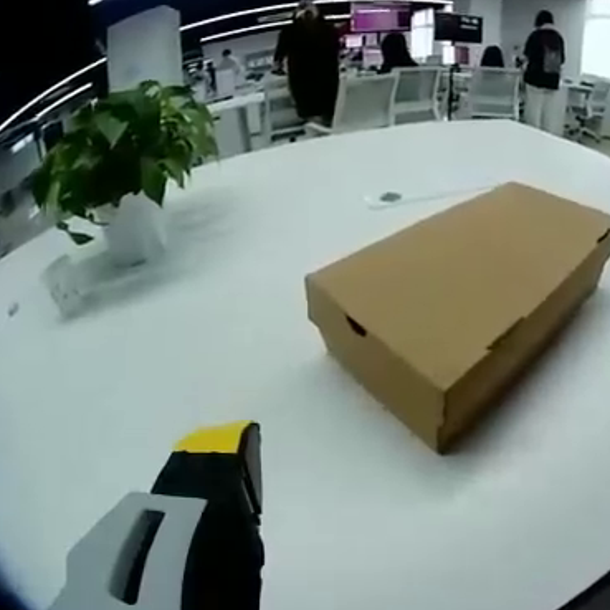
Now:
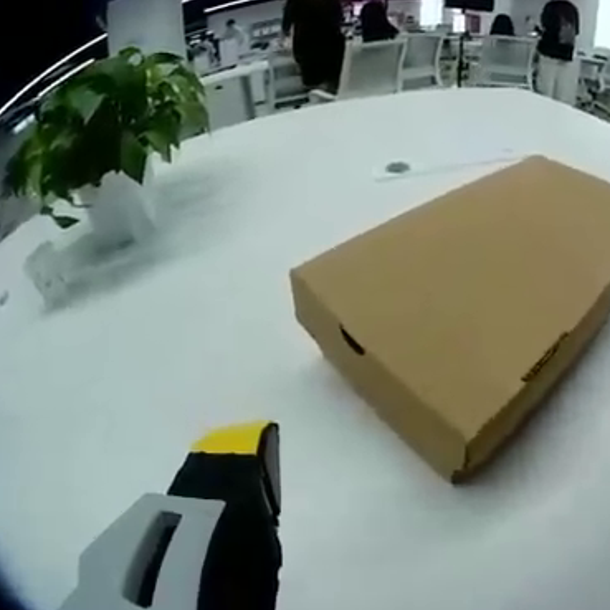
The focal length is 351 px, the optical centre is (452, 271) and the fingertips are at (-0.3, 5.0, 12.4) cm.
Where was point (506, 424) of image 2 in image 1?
[479, 389]
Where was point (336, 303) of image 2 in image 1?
[344, 297]
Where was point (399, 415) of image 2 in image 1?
[392, 391]
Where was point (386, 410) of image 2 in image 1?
[382, 393]
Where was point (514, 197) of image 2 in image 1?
[490, 217]
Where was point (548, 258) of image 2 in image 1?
[513, 263]
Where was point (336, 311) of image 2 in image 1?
[343, 304]
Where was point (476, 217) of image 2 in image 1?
[456, 233]
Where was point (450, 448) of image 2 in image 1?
[430, 405]
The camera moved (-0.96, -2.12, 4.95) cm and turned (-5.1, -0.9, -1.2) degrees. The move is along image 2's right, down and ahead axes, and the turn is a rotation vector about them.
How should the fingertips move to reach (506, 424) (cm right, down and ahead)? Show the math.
Same point in image 1: (479, 389)
Lens distortion: too large to triangulate
Depth by eye ≈ 16.5 cm
Right of the camera ≈ 2.8 cm
Down from the camera ≈ 7.8 cm
Offset = (right, down, depth) − fingertips = (2.8, 7.8, 16.5) − (-0.3, 5.0, 12.4) = (3.1, 2.8, 4.1) cm
If I closed now, would that point be between the fingertips? no
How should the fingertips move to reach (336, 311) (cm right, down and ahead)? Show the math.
Same point in image 1: (343, 304)
Lens distortion: small
Without the rotation = (343, 304) rotated by (5.1, 0.9, 1.2) degrees = (349, 270)
Shift in y = 270 − 311 = -41 px
Pixels from centre = 270 − 271 = -1 px
Depth = (focal length × move down − pixels from centre × move ahead) ÷ shift = (351 × (-2.12) − (-1) × 4.95) ÷ (-41) = (-744.12 − (-4.95)) ÷ (-41) = -739.17 ÷ (-41) = 18.0 cm
Right of the camera ≈ -6.2 cm
Down from the camera ≈ 2.2 cm
Offset = (right, down, depth) − fingertips = (-6.2, 2.2, 18.0) − (-0.3, 5.0, 12.4) = (-5.9, -2.8, 5.6) cm
If I closed now, would that point be between the fingertips? no
